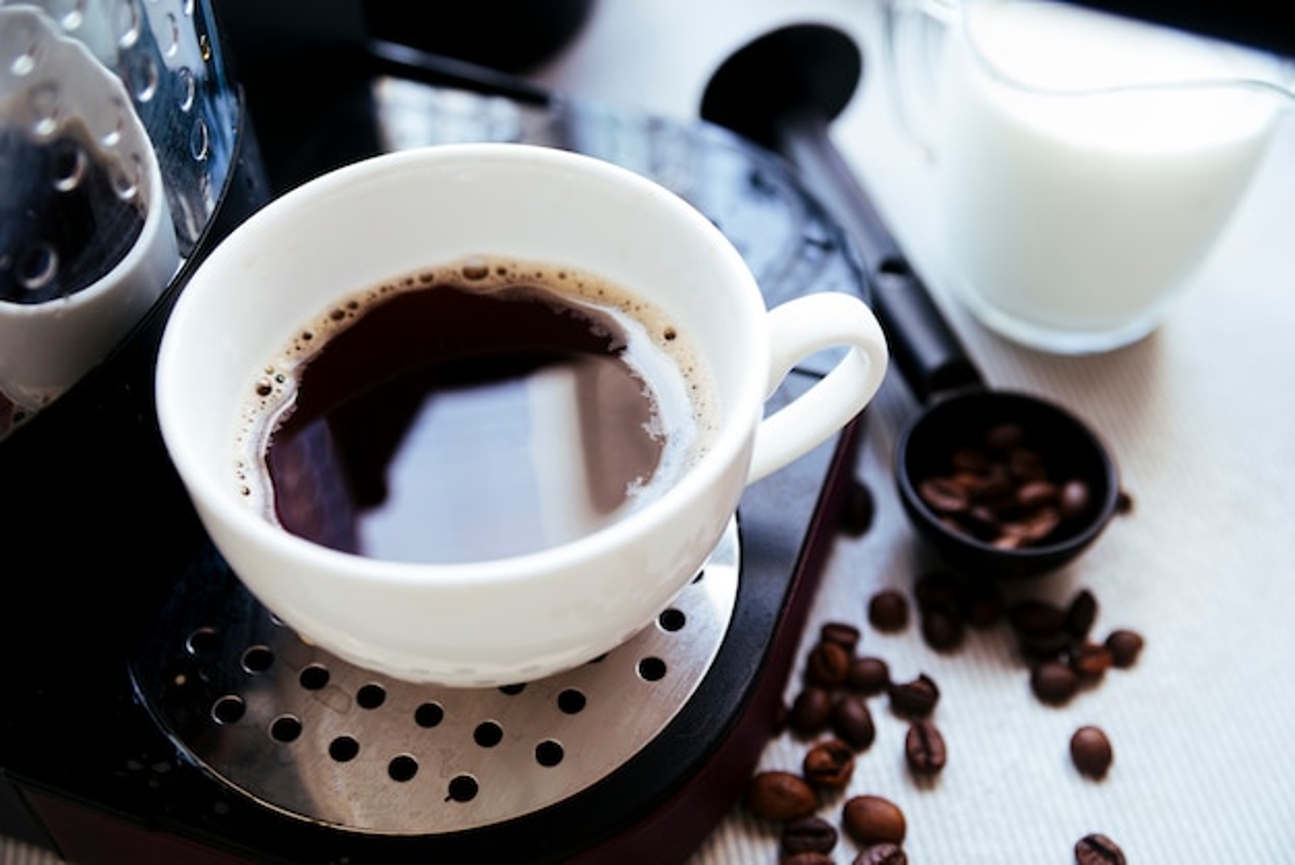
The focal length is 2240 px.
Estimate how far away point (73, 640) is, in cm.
37.1
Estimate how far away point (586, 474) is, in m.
0.370
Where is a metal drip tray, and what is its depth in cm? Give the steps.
Pixel: (412, 729)
Opposite edges: (156, 717), (689, 696)
Size in pixels = √((689 − 156)² + (717 − 696)²) = 533 px
Physical size ≈ 8.9 cm
Distance = focal length × physical size ÷ size in pixels = 2240 × 8.9 ÷ 533 = 37.4 cm
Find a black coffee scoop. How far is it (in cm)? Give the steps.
Pixel: (962, 427)
Opposite edges: (756, 42), (1053, 568)
Size in pixels = √((1053 − 756)² + (568 − 42)²) = 604 px
Physical size ≈ 12.5 cm
Distance = focal length × physical size ÷ size in pixels = 2240 × 12.5 ÷ 604 = 46.4 cm
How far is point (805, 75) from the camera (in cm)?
50.7
